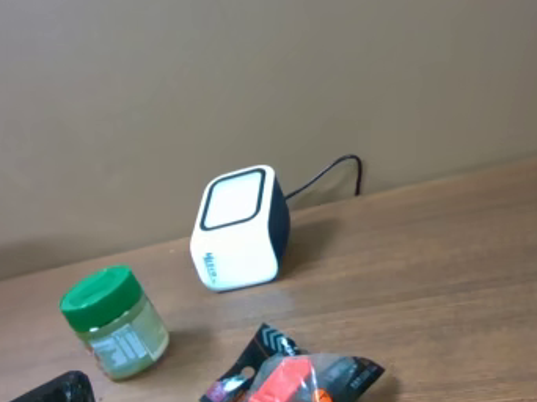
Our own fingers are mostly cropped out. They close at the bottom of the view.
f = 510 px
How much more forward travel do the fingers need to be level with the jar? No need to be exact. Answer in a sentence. The axial distance from the jaws to the jar is 11 inches.
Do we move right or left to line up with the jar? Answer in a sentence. From the hand's current position, the jar is to the left.
